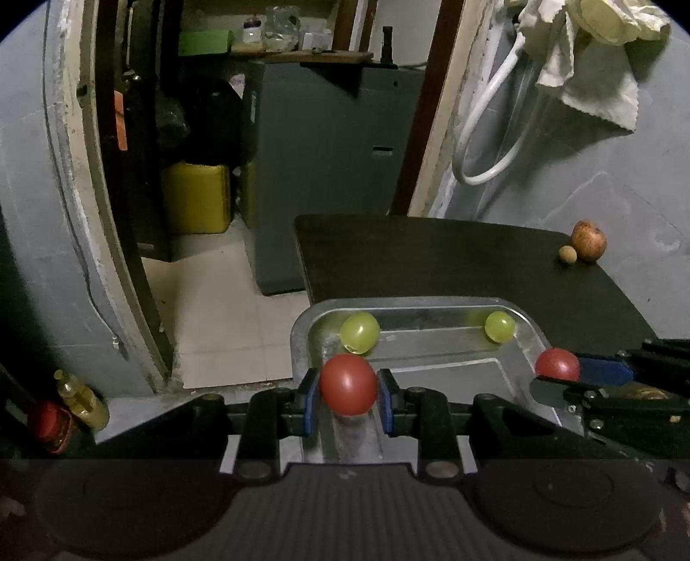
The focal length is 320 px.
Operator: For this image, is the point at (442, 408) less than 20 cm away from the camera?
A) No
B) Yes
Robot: B
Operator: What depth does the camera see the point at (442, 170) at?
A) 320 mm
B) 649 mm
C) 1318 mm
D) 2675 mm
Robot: B
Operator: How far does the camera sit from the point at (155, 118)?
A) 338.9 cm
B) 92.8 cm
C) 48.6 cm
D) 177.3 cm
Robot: B
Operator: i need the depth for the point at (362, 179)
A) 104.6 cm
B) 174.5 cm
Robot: A
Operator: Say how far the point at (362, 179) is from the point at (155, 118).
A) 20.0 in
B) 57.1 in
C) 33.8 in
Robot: C
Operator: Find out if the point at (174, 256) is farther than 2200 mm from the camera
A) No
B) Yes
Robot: A
